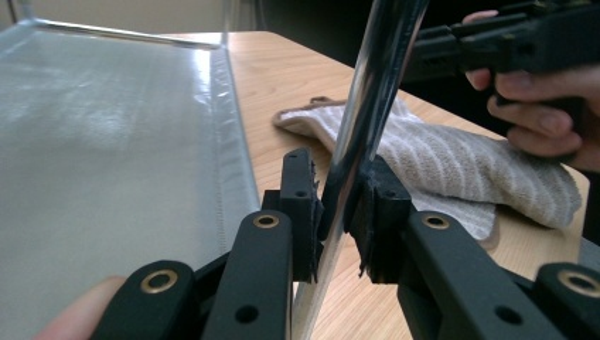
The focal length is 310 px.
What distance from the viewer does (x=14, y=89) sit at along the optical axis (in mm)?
288

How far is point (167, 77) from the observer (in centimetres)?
37.3

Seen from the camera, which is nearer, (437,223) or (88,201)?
(437,223)

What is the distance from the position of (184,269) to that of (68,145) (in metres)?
0.24

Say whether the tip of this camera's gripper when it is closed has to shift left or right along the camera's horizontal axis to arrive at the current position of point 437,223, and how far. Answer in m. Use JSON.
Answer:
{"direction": "right", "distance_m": 0.029}

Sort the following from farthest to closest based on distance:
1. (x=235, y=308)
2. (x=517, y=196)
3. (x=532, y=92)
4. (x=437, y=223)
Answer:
(x=517, y=196) → (x=532, y=92) → (x=437, y=223) → (x=235, y=308)

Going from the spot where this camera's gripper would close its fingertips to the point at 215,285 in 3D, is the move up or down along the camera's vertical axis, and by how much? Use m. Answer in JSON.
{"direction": "down", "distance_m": 0.031}

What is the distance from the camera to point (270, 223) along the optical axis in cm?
7.7

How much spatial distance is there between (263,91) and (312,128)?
14.3 cm

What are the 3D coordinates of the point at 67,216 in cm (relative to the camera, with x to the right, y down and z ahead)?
(-14.2, 2.8, 18.6)

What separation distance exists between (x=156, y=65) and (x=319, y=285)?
394 millimetres

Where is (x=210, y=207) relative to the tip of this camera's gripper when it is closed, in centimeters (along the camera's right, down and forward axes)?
(-6.7, 3.1, 10.7)

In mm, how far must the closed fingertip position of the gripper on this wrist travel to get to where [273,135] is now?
206

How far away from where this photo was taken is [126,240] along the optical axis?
181mm

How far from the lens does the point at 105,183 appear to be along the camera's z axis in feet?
0.70

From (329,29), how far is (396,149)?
1177mm

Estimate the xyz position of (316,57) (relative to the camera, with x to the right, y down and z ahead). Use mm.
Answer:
(30, -206, 560)

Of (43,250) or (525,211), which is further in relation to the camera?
(525,211)

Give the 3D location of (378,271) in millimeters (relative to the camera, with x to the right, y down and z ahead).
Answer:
(22, 28, 84)

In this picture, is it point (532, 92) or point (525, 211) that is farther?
point (525, 211)

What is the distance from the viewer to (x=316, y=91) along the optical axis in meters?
0.43

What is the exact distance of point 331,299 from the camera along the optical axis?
0.17m

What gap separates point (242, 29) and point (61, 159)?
5.966 feet

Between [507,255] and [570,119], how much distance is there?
10.5cm

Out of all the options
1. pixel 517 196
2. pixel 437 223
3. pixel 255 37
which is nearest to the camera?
pixel 437 223

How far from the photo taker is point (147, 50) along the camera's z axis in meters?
0.44

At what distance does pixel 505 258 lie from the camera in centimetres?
22.9
